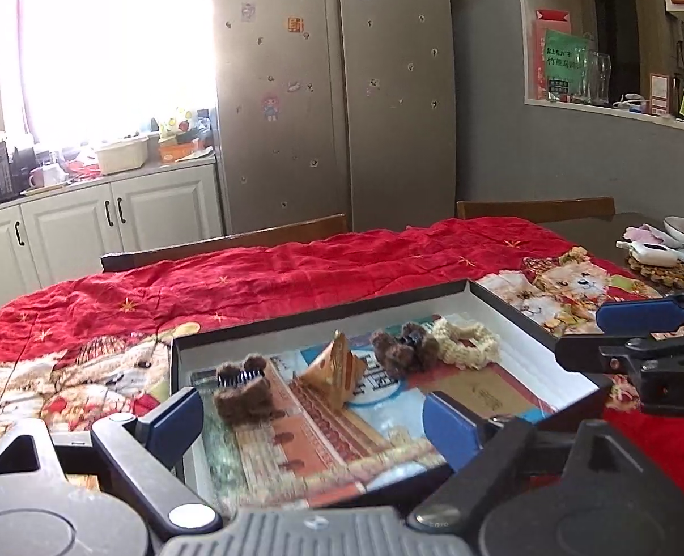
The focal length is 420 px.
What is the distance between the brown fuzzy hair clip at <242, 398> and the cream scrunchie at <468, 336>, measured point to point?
22.4 cm
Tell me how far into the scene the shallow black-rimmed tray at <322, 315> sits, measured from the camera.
40.7 cm
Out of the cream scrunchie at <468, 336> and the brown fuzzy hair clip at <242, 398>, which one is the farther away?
the cream scrunchie
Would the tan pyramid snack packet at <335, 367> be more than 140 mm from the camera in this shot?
yes
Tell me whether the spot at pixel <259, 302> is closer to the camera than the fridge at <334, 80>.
yes
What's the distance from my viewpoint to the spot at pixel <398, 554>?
5.0 cm
